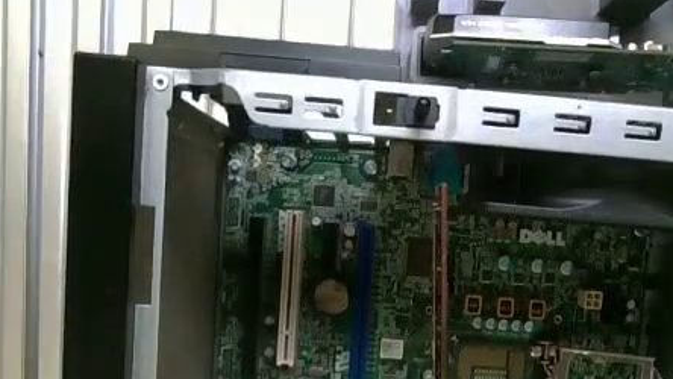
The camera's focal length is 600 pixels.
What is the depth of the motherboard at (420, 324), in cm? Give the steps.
Physical size: about 24.8 cm
Edge pixels: (218, 316), (648, 334)
Apparent size = sqrt((648 - 218)^2 + (334 - 316)^2) = 430 px
Distance from the camera = focal length * physical size / apparent size = 600 * 24.8 / 430 = 34.6 cm
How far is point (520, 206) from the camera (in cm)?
19.9
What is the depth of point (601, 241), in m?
0.344
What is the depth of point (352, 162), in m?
0.336
